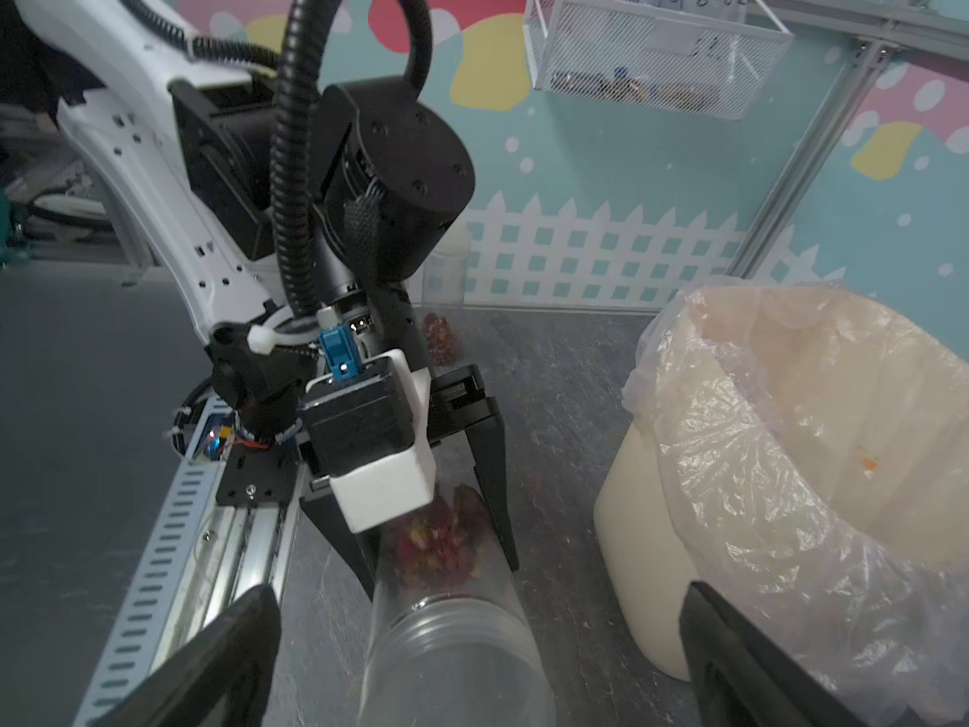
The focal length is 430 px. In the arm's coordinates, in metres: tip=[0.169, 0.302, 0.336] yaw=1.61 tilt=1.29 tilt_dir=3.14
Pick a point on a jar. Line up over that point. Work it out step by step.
Jar: at (456, 654)
Where the gripper would land: (453, 697)
Gap right in the picture: about -0.001 m
Gap up in the picture: about 0.009 m
Picture right, in the arm's axes = (cos(yaw), sin(yaw)) = (cos(1.61), sin(1.61)) = (-0.039, 0.999)
Picture up, in the arm's axes = (-sin(yaw), cos(yaw)) = (-0.999, -0.039)
Move = gap right * picture right + gap up * picture up = -0.001 * (-0.039, 0.999) + 0.009 * (-0.999, -0.039) = (-0.009, -0.001) m
Goal = tip + move = (0.169, 0.302) + (-0.009, -0.001) = (0.160, 0.301) m
Distance to move = sqrt((-0.009)^2 + (-0.001)^2) = 0.009 m
Lined up to begin with (within 0.02 m)? 0.009 < 0.02, so yes
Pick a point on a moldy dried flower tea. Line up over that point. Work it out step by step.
Moldy dried flower tea: at (442, 533)
Where the gripper would land: (453, 697)
Gap right in the picture: about -0.006 m
Gap up in the picture: about 0.064 m
Picture right, in the arm's axes = (cos(yaw), sin(yaw)) = (cos(1.61), sin(1.61)) = (-0.039, 0.999)
Picture up, in the arm's axes = (-sin(yaw), cos(yaw)) = (-0.999, -0.039)
Move = gap right * picture right + gap up * picture up = -0.006 * (-0.039, 0.999) + 0.064 * (-0.999, -0.039) = (-0.064, -0.008) m
Goal = tip + move = (0.169, 0.302) + (-0.064, -0.008) = (0.105, 0.294) m
Distance to move = sqrt((-0.064)^2 + (-0.008)^2) = 0.064 m
Lined up to begin with (within 0.02 m)? 0.064 >= 0.02, so no
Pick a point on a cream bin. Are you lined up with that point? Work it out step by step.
Cream bin: at (642, 533)
Where the gripper would land: (453, 697)
Gap right in the picture: about 0.166 m
Gap up in the picture: about 0.146 m
Picture right, in the arm's axes = (cos(yaw), sin(yaw)) = (cos(1.61), sin(1.61)) = (-0.039, 0.999)
Picture up, in the arm's axes = (-sin(yaw), cos(yaw)) = (-0.999, -0.039)
Move = gap right * picture right + gap up * picture up = 0.166 * (-0.039, 0.999) + 0.146 * (-0.999, -0.039) = (-0.152, 0.160) m
Goal = tip + move = (0.169, 0.302) + (-0.152, 0.160) = (0.017, 0.462) m
Distance to move = sqrt((-0.152)^2 + 0.160^2) = 0.221 m
Lined up (within 0.02 m)? 0.221 >= 0.02, so no
